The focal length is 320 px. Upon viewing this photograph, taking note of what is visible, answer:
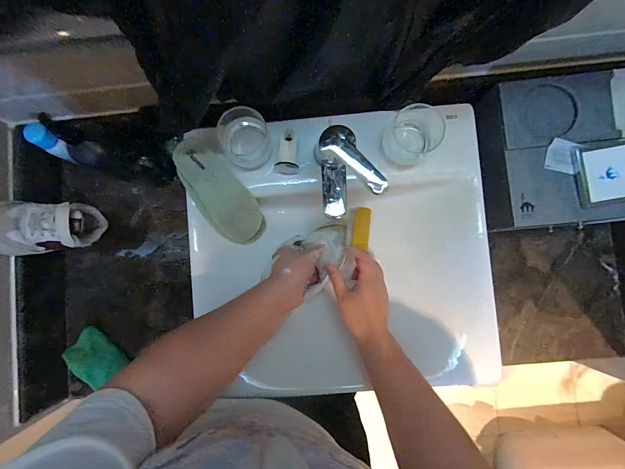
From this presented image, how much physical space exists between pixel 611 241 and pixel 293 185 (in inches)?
24.56

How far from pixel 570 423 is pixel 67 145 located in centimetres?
197.0

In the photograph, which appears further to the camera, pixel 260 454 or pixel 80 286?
pixel 80 286

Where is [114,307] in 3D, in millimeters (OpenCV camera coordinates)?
(-409, 151, 635)

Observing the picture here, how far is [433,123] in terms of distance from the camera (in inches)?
19.38

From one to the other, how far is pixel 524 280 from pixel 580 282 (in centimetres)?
11.1

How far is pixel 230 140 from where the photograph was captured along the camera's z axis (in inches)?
19.05

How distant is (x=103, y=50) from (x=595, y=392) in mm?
2043

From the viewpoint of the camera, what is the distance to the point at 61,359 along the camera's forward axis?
1.892ft

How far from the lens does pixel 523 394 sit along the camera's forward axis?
139.9 cm

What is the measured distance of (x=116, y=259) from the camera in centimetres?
64.1

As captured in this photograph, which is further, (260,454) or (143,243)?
(143,243)

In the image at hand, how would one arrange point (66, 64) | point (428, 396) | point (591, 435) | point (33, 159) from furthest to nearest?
point (591, 435) > point (33, 159) > point (66, 64) > point (428, 396)

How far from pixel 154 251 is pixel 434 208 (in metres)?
0.546

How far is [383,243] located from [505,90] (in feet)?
0.982

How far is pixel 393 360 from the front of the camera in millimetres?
433

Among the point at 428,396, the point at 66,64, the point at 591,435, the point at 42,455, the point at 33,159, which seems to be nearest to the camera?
the point at 42,455

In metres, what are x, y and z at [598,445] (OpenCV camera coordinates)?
(1.138, 0.843, 1.351)

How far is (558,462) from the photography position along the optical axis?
1355 mm

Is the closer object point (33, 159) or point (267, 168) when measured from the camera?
point (267, 168)

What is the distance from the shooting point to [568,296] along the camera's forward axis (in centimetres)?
66.1

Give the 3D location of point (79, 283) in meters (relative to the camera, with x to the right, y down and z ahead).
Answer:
(-0.465, 0.098, 0.609)

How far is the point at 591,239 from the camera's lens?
2.147ft
